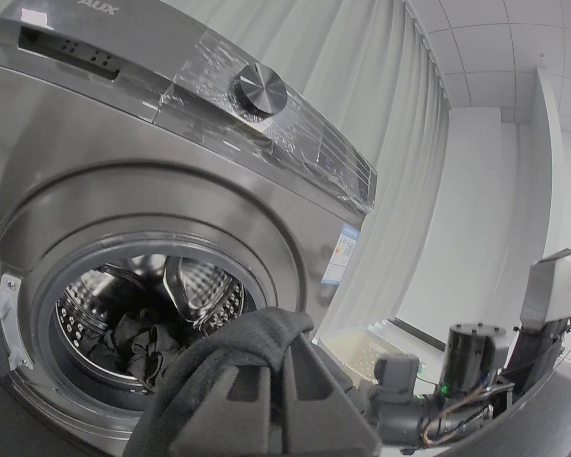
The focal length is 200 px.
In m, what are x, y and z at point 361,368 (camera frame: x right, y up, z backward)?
(0.364, -0.659, -0.821)

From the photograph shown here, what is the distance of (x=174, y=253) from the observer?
190 millimetres

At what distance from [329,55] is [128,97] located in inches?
37.58

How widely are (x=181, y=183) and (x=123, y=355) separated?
416 millimetres

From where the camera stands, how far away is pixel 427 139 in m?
1.549

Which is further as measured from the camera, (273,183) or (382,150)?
(382,150)

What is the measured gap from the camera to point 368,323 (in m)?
1.702

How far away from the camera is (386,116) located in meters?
1.060

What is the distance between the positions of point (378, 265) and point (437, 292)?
3.752 feet

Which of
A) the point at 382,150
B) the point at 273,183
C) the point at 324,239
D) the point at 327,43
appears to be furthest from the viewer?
the point at 382,150

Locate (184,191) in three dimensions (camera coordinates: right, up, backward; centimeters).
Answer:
(-10.1, 3.7, -18.5)

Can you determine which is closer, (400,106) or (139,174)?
(139,174)

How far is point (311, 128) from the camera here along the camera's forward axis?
25.1 centimetres

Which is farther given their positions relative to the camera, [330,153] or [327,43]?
[327,43]

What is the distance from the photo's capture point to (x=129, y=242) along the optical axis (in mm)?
160

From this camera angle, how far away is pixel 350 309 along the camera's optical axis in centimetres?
137.3

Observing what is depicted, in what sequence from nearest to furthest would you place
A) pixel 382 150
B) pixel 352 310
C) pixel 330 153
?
pixel 330 153, pixel 382 150, pixel 352 310

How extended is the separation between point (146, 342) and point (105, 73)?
1.457 feet

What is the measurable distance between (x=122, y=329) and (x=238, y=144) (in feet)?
1.520

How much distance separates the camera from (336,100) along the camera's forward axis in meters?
0.810

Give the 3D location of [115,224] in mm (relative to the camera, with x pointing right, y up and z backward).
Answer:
(-160, 2, -153)

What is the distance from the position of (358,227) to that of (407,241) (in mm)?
1625

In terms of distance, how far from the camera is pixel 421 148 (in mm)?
1478
